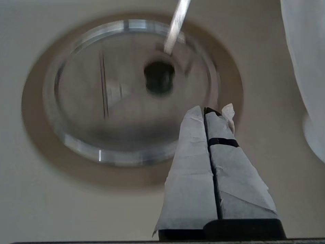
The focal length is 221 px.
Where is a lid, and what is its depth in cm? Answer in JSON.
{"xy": [119, 103], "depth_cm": 30.6}
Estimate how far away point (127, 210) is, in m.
0.24
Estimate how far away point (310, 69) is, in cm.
25.7
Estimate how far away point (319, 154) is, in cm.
28.1
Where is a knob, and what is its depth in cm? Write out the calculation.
Location: (159, 77)
Edges: (157, 96), (160, 60)
Apparent size = sqrt((160 - 157)^2 + (96 - 60)^2) = 36 px
True size ≈ 4.9 cm
Depth = focal length * true size / apparent size = 221 * 4.9 / 36 = 30.1 cm
